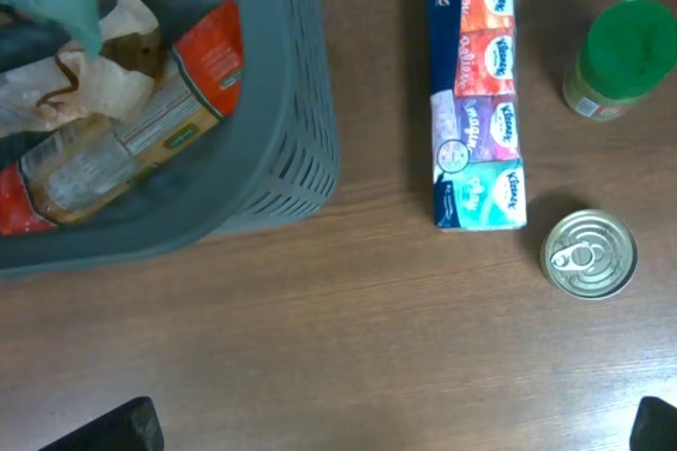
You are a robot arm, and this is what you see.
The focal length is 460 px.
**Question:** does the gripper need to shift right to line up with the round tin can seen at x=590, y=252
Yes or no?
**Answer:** yes

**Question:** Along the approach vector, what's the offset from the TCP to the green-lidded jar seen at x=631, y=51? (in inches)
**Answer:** I'd say 11.6 in.

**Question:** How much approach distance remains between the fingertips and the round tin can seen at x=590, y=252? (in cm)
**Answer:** The round tin can seen at x=590, y=252 is 28.0 cm ahead.

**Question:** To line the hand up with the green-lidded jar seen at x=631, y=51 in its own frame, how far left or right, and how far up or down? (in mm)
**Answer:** To line the gripper up with the green-lidded jar seen at x=631, y=51 in its own frame, it should move 168 mm right and 67 mm up.

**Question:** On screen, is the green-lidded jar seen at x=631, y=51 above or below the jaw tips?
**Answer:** The green-lidded jar seen at x=631, y=51 appears above the jaw tips in the photo.

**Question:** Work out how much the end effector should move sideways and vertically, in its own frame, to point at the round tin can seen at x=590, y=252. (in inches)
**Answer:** The sideways and vertical offset from the gripper's axis to the round tin can seen at x=590, y=252 is 6.3 in right and 3.5 in down.

